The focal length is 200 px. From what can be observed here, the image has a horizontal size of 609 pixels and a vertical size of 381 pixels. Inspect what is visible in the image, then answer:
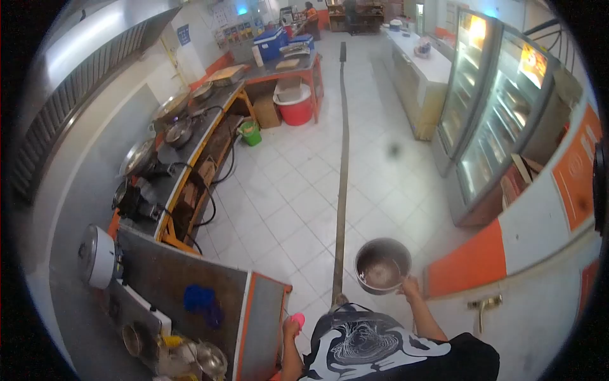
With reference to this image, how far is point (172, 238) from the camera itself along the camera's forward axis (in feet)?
3.94

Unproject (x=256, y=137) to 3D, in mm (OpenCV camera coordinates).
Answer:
(-712, -669, 2526)

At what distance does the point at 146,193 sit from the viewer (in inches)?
45.50

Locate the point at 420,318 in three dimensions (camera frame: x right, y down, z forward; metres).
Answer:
(0.336, 0.400, 0.418)

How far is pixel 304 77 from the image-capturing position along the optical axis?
2171 mm

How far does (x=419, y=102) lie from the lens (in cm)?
185.1

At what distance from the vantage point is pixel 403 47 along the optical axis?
6.441 feet

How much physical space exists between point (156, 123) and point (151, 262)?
4.876 ft

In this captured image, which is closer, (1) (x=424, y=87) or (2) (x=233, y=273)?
(2) (x=233, y=273)

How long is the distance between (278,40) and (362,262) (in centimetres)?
281.9

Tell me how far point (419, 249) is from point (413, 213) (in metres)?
0.35

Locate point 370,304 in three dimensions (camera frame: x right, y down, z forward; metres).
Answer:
(0.476, 0.923, 1.281)

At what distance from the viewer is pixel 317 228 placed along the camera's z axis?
1.73m

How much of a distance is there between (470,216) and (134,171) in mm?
3036

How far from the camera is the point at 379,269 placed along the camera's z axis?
78.4 cm

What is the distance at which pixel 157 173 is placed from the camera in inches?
51.30

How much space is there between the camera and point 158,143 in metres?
1.45

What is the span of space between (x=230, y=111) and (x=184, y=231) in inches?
76.45

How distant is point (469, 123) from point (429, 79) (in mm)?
625
